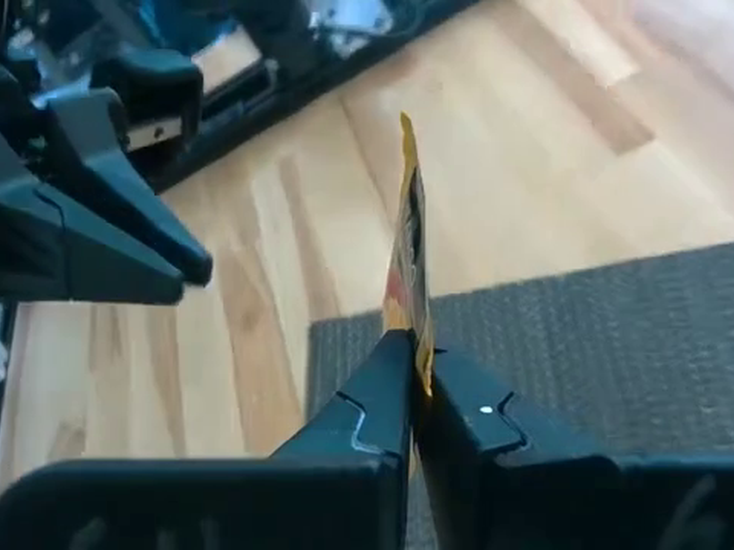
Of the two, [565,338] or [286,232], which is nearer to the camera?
[565,338]

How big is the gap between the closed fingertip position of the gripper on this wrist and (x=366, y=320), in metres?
0.209

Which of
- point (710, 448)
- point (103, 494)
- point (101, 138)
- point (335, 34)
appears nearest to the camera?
point (103, 494)

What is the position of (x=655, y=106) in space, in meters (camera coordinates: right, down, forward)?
(0.177, -0.104, 0.302)

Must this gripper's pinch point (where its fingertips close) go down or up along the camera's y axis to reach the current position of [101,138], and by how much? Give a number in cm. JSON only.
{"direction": "up", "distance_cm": 6.6}

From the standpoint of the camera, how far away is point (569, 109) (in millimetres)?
327

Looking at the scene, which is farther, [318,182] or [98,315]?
[98,315]

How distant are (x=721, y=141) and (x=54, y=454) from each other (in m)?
0.495

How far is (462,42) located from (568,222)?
19.4 centimetres

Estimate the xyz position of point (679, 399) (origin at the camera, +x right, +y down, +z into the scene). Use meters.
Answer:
(0.146, 0.058, 0.229)

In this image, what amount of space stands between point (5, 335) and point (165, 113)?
38.3 centimetres

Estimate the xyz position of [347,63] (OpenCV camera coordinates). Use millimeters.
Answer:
(-16, -181, 426)

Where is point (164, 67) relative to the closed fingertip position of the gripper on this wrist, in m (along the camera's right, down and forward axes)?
(-0.096, -0.105, 0.098)

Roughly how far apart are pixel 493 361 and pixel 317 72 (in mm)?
293

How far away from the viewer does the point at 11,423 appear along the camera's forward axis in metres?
0.412

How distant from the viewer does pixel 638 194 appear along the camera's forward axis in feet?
0.924

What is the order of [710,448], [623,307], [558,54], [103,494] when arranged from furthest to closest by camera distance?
[558,54], [623,307], [710,448], [103,494]

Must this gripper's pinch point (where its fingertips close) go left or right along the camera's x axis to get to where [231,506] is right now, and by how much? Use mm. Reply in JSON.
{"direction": "left", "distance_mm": 21}

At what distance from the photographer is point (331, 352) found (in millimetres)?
318

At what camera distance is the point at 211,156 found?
45.6cm

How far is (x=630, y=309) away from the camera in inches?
10.07

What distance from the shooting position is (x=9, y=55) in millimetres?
174

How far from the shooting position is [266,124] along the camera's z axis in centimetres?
44.8

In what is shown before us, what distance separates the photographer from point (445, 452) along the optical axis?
8.0 centimetres

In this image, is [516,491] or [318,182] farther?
[318,182]

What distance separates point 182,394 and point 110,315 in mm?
123

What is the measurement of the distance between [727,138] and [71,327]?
505mm
